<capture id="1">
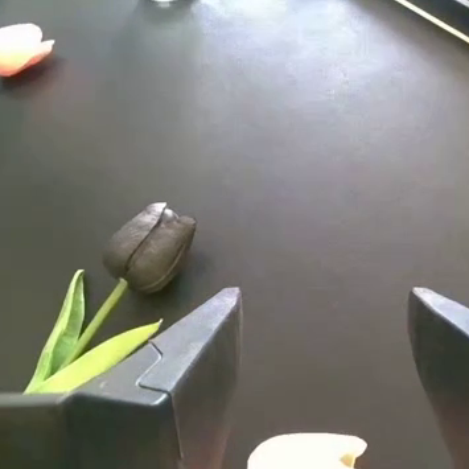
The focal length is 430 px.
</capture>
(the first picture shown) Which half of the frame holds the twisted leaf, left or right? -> left
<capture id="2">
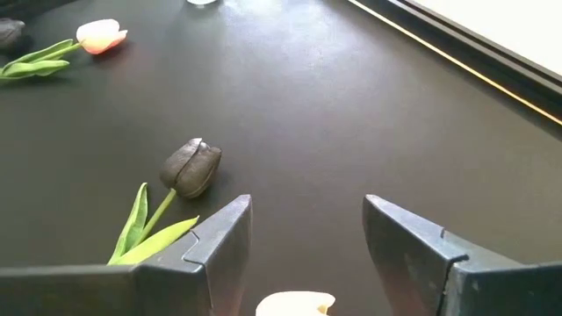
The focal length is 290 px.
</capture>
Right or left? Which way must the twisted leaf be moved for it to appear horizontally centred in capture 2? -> right
